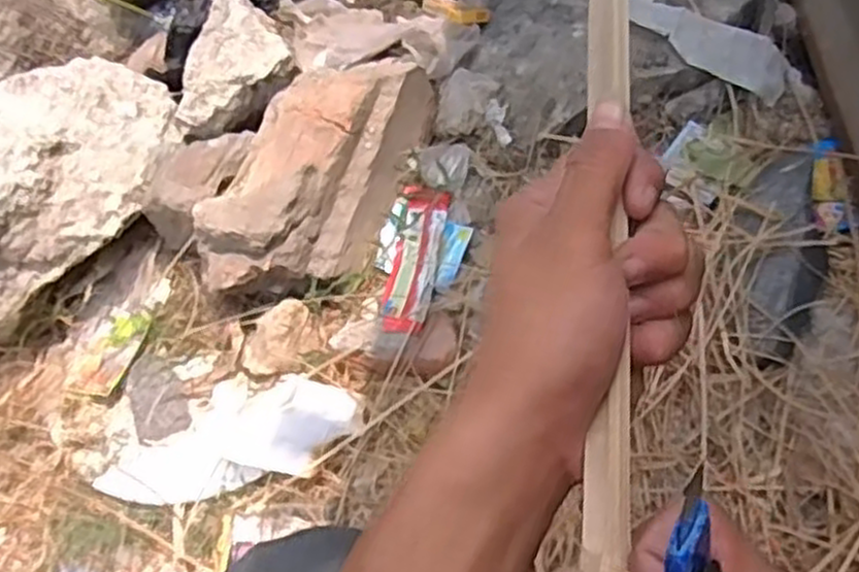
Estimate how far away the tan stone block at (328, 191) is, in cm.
96.9
